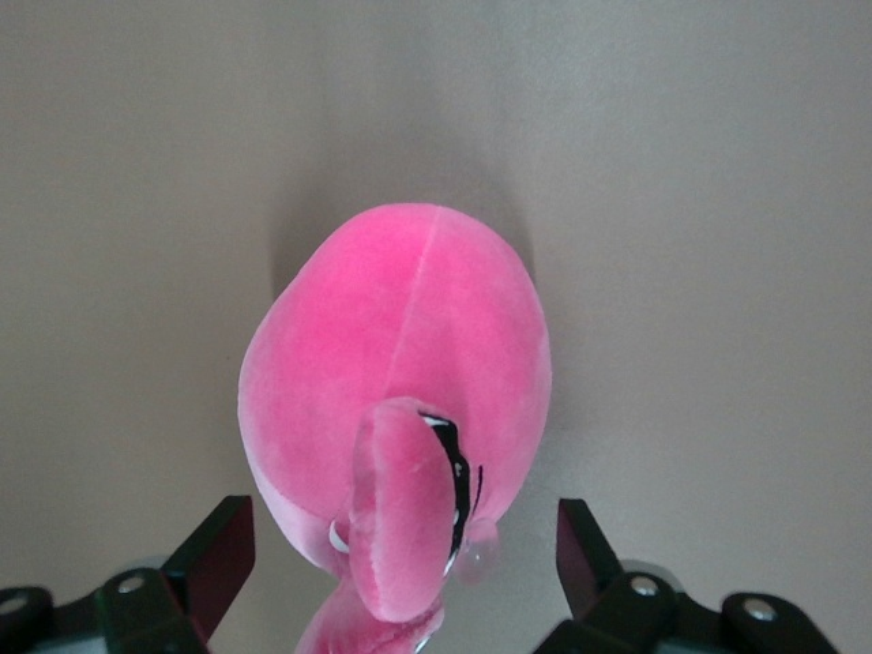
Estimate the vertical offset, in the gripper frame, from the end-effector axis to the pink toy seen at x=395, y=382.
up: 4 centimeters
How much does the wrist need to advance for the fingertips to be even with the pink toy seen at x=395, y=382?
approximately 3 centimeters
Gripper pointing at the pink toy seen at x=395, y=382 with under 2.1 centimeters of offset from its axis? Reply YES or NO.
NO
